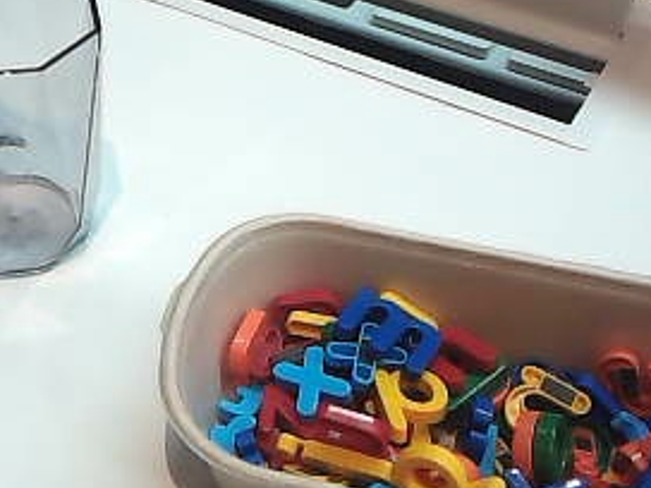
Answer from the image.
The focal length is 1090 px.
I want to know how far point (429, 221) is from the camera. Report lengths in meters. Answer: roughly 0.466 meters
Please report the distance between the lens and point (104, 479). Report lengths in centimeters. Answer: roughly 35.8 centimeters
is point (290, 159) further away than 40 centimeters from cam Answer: yes
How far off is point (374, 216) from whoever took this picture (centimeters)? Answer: roughly 46.5 centimeters
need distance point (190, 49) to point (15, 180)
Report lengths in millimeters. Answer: roughly 188 millimeters
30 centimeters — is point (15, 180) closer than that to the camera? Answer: no
